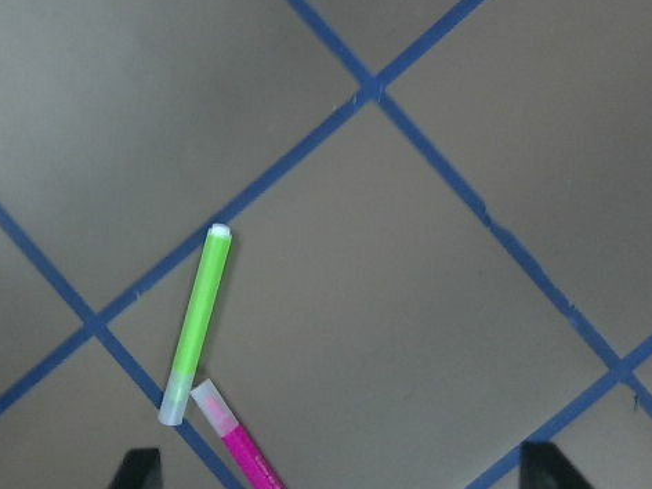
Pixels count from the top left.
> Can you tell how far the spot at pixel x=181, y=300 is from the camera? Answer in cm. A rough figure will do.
around 42 centimetres
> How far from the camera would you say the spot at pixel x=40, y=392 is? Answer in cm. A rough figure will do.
around 42 centimetres
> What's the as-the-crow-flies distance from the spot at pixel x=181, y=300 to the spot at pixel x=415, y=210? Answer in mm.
around 163 millimetres
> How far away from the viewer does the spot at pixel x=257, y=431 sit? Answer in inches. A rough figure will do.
around 17 inches
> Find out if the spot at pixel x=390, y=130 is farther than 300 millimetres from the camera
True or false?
true
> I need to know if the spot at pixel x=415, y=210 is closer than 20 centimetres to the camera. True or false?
false
